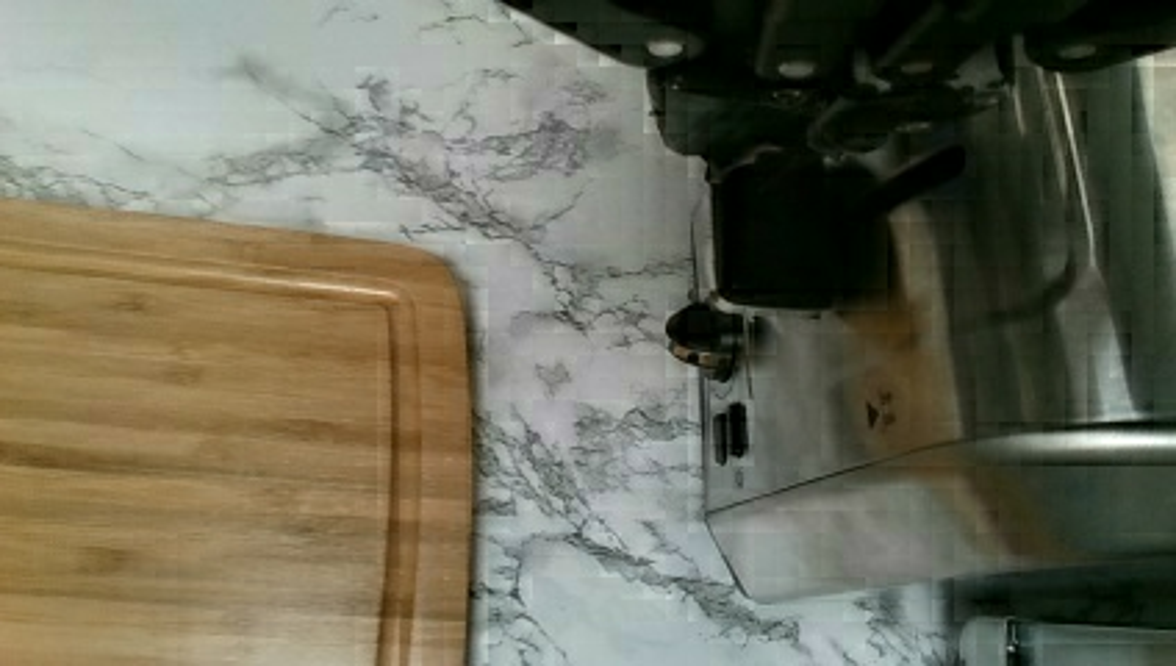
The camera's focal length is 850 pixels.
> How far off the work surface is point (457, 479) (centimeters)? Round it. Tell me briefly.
Its height is 2 cm.
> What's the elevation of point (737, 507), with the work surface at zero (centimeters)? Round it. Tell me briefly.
It's 6 cm up.
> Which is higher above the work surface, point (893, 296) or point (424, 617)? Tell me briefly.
It's point (893, 296).
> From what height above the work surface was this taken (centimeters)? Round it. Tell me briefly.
The camera is at 30 cm.
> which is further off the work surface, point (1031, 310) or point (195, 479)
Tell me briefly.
It's point (1031, 310).
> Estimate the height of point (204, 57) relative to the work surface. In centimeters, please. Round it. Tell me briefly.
Its height is 0 cm.
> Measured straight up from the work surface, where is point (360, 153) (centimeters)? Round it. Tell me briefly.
Its height is 0 cm.
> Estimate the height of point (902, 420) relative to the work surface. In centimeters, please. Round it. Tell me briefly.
Its height is 15 cm.
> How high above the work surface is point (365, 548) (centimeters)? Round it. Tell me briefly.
It's 2 cm up.
